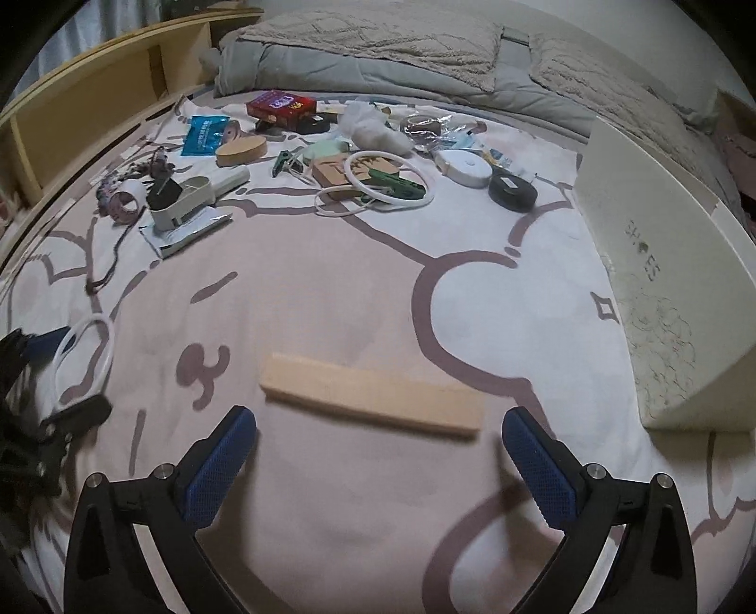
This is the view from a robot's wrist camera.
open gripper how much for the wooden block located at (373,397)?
0.022 m

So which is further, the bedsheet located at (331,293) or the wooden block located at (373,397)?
the bedsheet

